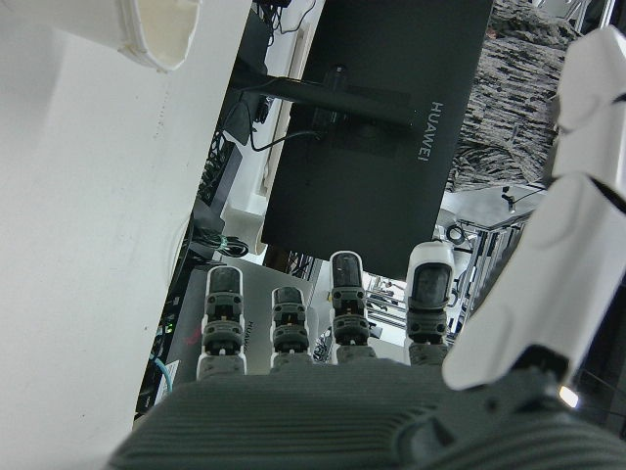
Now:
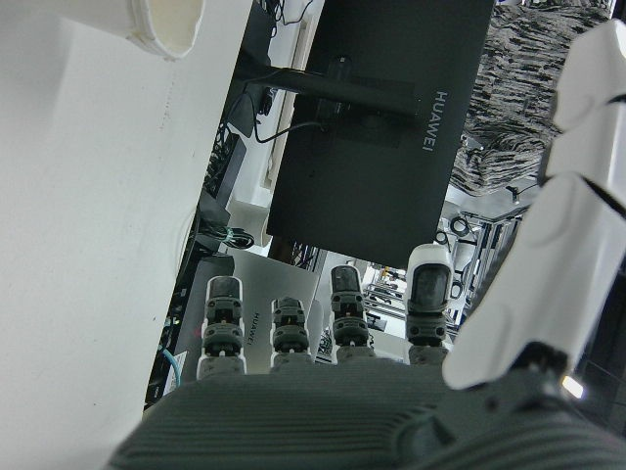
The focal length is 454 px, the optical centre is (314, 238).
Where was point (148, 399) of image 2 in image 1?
[138, 408]
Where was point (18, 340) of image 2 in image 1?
[6, 350]
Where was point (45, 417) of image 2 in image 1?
[33, 428]
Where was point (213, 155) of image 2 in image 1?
[208, 162]
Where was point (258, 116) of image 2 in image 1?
[254, 123]
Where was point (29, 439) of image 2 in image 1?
[17, 450]
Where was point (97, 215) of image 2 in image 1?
[88, 225]
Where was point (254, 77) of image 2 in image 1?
[251, 86]
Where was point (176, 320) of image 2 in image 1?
[168, 329]
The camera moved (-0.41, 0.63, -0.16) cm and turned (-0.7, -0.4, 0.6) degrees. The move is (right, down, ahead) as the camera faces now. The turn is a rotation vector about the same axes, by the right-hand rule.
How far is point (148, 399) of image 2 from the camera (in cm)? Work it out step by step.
In image 1: (138, 408)
Lens distortion: small
With the camera's turn undone = (138, 408) rotated by (0.7, 0.4, -0.6) degrees = (144, 403)
Disparity in x = 144 - 148 = -4 px, too small to triangulate
Estimated depth ≈ 71.7 cm
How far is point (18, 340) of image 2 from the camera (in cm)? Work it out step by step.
In image 1: (6, 350)
Lens distortion: small
With the camera's turn undone = (6, 350) rotated by (0.7, 0.4, -0.6) degrees = (13, 347)
Disparity in y = 347 - 340 = 7 px, too small to triangulate
Estimated depth ≈ 39.5 cm
